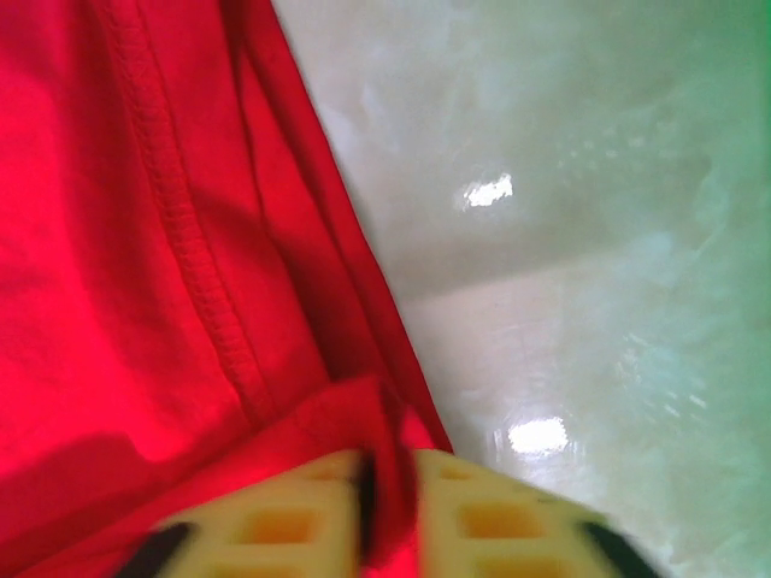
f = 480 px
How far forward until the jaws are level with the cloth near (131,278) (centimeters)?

3.0 centimetres

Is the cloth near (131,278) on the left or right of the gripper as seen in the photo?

left

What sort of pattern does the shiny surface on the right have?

It has a cloudy, marble-like pattern with soft pale patches.

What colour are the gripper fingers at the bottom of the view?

Pale yellow with orange-looking openings

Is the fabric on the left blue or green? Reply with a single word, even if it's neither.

Red

